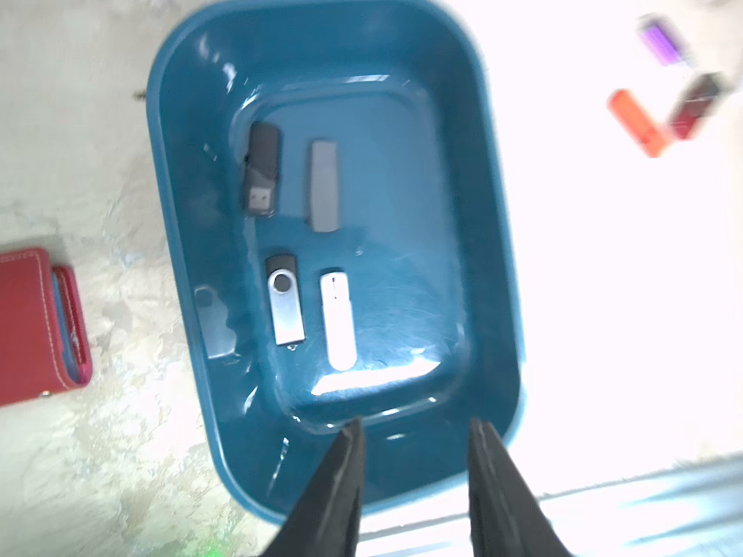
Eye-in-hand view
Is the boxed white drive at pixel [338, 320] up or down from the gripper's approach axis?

down

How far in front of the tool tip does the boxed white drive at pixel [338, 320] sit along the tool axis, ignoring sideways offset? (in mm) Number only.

114

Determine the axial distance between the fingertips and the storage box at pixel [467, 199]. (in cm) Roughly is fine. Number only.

15

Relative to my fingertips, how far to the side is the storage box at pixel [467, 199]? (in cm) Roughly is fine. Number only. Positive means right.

+3

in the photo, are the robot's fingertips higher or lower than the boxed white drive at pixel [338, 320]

lower

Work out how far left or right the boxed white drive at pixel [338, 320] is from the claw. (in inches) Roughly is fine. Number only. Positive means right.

-2

